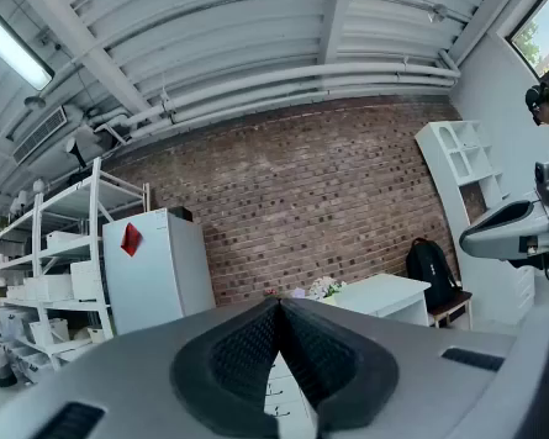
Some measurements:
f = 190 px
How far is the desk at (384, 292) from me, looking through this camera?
It's about 1.045 m away.
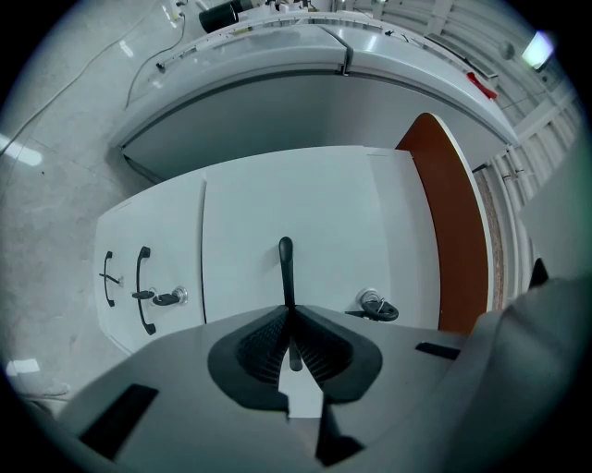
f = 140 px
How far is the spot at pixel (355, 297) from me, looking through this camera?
It's about 0.120 m away.
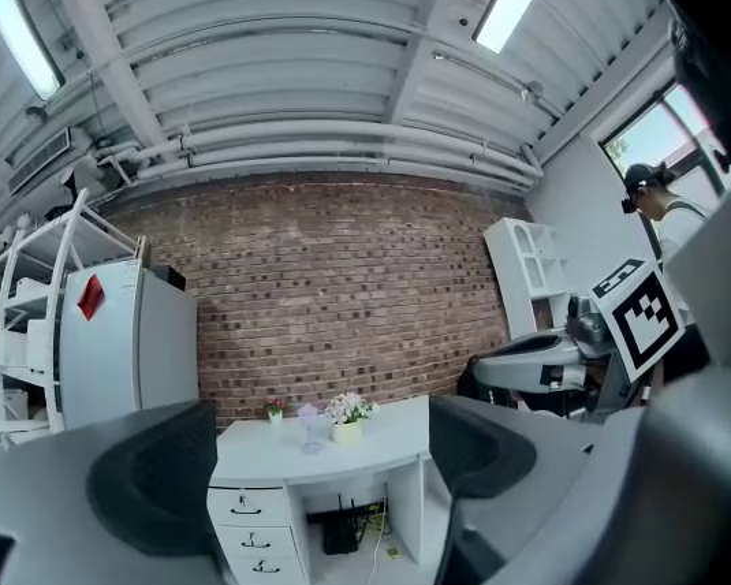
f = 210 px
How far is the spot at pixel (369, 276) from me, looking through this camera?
It's about 1.410 m away.
